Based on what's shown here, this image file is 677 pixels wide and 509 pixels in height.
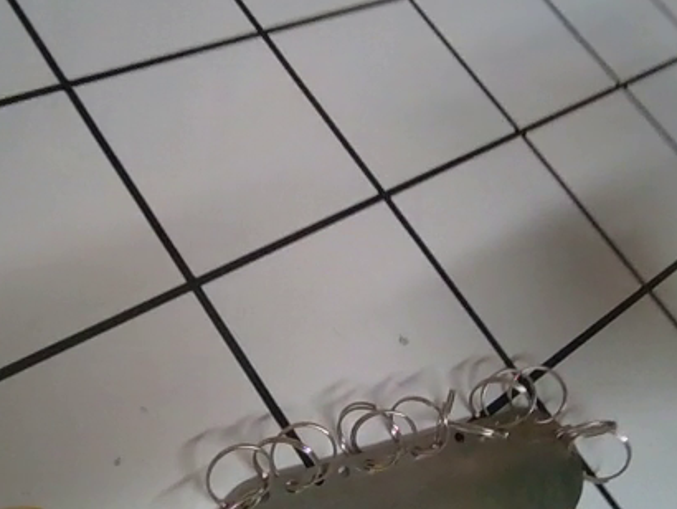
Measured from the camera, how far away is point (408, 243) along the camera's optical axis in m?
0.287

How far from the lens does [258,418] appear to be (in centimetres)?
22.3

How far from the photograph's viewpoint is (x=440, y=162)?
12.54 inches

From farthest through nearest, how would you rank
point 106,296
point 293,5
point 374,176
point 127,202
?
point 293,5 → point 374,176 → point 127,202 → point 106,296

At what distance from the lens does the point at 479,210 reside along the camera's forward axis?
0.313 metres

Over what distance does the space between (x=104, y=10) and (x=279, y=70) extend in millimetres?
81

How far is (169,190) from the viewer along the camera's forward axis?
0.255 meters

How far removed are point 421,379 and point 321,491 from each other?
0.063 meters

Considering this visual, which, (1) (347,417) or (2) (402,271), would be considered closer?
(1) (347,417)

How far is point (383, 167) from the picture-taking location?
0.997 ft

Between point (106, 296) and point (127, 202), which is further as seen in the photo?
point (127, 202)

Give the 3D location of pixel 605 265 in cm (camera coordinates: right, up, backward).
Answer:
(12.8, -0.6, -32.7)

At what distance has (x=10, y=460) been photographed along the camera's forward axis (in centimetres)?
18.7

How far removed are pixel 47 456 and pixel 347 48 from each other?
0.237 metres

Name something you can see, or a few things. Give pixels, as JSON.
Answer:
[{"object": "keyring", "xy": [421, 491]}]

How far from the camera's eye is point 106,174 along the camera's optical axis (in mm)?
248

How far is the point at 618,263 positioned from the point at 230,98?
0.202m

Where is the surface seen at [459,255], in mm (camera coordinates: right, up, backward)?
(53, -1, -295)
